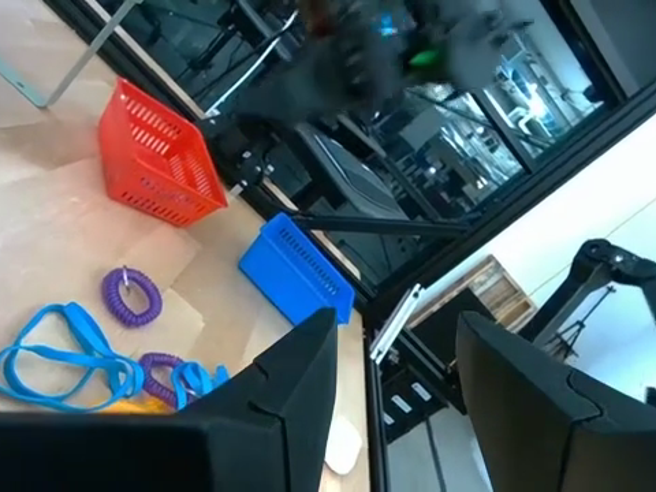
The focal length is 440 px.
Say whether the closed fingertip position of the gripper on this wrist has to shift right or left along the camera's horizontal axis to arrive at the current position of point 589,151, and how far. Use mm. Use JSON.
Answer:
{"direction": "right", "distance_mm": 393}

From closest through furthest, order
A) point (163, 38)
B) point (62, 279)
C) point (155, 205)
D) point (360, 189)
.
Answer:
1. point (62, 279)
2. point (155, 205)
3. point (360, 189)
4. point (163, 38)

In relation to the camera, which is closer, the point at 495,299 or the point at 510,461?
the point at 510,461

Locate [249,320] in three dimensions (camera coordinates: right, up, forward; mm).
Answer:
(-89, -85, 512)

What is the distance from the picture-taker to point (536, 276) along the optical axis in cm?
304.2

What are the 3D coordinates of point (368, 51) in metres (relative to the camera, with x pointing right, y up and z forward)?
(0.034, 0.163, 0.369)

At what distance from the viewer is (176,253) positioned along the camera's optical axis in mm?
488

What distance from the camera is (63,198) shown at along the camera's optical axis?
40.7 cm

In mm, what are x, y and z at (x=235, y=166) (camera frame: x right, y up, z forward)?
(-140, 122, 687)

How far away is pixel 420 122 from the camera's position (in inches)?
93.66

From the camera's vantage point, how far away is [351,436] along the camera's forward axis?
486mm

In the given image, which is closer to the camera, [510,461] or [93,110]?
[510,461]

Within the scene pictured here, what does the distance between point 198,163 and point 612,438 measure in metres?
0.562

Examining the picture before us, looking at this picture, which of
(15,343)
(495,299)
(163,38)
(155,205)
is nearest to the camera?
(15,343)

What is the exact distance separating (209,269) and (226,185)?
0.703 feet

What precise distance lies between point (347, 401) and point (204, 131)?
1.436 ft

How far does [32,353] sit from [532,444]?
31.4 centimetres

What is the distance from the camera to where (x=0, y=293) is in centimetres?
29.9

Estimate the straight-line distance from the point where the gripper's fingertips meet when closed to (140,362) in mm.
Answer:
290

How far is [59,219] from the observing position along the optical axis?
386mm

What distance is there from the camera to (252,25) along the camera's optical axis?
56.19 inches

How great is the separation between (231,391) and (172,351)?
34.7 cm

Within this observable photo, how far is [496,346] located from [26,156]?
453mm

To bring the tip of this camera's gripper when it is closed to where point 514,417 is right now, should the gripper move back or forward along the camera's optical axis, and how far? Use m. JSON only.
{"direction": "back", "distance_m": 0.036}

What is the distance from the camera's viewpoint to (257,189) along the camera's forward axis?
2.364ft

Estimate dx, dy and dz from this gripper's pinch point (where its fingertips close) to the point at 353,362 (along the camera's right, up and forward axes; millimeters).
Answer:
(21, -149, 532)
